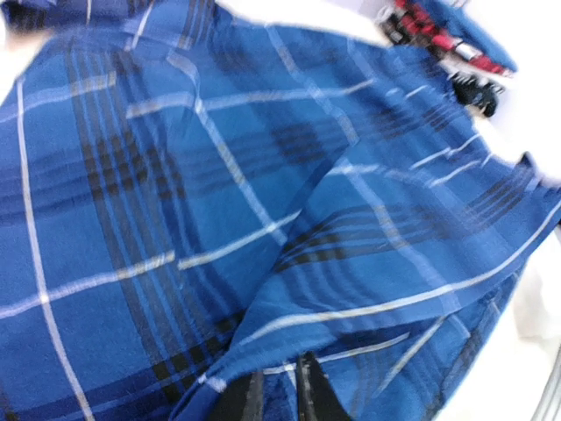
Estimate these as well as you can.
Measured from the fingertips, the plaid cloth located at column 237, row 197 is 10.7 cm away.
